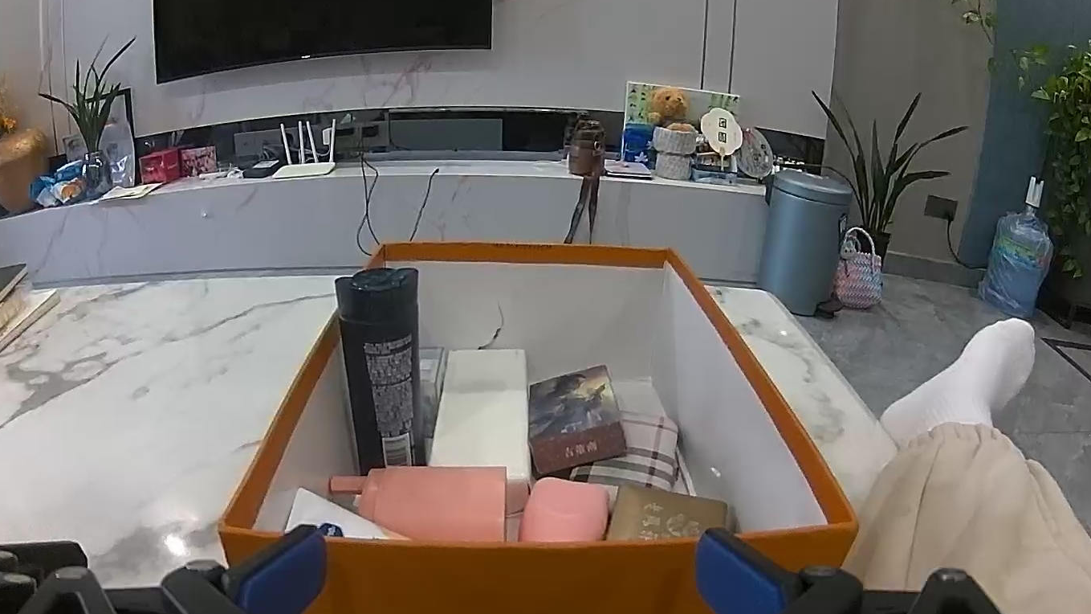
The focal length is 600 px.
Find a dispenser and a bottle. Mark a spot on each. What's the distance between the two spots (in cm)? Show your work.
Dispenser: at (435, 504), depth: about 28.6 cm
Bottle: at (379, 371), depth: about 31.8 cm
Offset across the image: about 7.3 cm
Depth offset = 31.8 - 28.6 = 3.2 cm
Distance = sqrt(offset across the image^2 + depth offset^2) = sqrt(7.3^2 + 3.2^2) = 8.0 cm
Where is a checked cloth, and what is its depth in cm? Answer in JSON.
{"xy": [636, 448], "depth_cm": 37.8}
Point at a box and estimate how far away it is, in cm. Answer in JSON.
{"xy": [523, 596], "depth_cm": 19.0}
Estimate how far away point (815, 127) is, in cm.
180.3
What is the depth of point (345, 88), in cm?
180.7
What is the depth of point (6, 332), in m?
0.549
